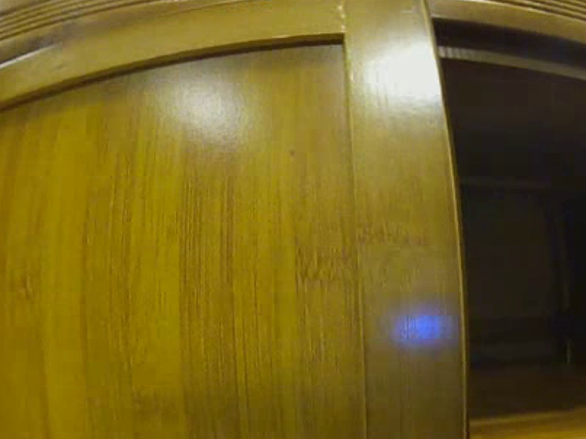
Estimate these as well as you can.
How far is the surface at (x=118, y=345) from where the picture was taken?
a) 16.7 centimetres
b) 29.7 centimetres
a
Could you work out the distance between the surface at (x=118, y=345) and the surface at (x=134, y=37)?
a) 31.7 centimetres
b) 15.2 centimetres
b
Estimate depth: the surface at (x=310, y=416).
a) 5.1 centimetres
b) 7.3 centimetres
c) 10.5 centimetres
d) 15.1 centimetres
d
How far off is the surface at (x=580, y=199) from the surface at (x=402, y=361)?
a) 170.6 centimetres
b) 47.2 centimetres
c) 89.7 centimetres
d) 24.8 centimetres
b
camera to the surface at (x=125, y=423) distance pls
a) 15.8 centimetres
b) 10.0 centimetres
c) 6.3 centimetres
a
